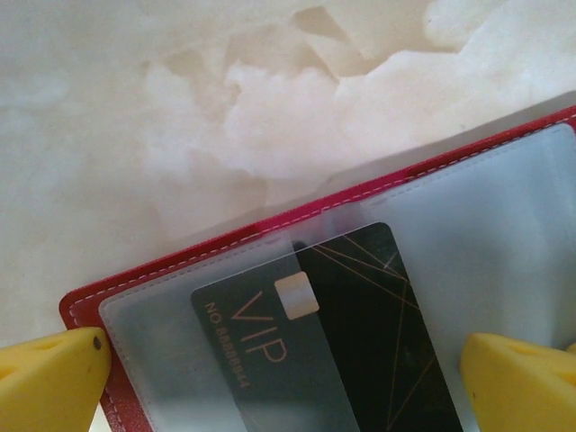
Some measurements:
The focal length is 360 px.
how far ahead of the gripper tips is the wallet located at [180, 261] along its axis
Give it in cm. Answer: 1.2 centimeters
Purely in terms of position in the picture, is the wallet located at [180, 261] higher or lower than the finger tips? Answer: Higher
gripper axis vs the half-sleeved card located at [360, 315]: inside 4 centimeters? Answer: Yep
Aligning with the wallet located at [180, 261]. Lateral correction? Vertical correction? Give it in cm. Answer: Left by 2.8 centimeters, then up by 2.0 centimeters
